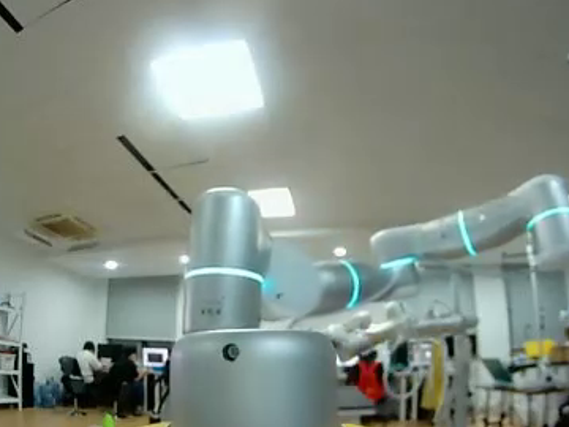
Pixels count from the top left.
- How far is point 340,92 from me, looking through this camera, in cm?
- 221.1cm
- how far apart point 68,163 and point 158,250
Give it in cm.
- 226.0cm
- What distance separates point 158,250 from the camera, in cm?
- 462.6cm
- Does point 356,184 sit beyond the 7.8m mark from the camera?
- no
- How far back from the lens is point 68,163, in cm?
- 263.6cm
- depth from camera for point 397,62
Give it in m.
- 1.930m
